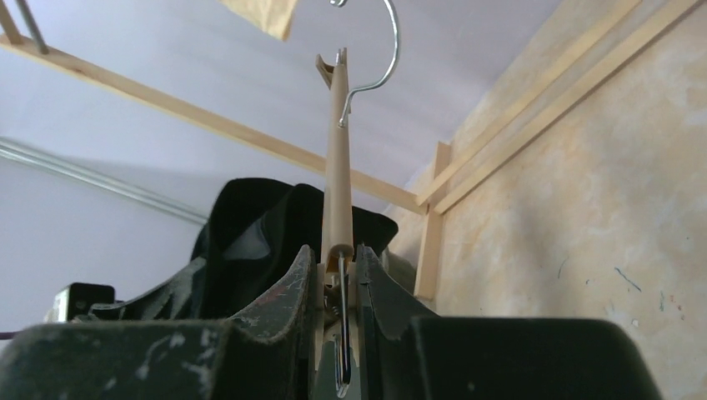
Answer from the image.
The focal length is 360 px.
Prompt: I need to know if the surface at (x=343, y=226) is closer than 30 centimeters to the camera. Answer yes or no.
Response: Yes.

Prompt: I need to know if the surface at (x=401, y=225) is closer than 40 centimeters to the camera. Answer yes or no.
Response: No.

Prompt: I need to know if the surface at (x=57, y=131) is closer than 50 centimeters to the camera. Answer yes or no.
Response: No.

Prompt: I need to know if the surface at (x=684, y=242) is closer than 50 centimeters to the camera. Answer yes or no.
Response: Yes.

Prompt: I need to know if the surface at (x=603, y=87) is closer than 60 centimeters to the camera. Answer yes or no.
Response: Yes.

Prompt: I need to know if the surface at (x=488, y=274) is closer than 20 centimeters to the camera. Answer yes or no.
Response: No.

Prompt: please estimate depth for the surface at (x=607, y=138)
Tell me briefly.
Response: The surface at (x=607, y=138) sits about 28.8 centimeters away.

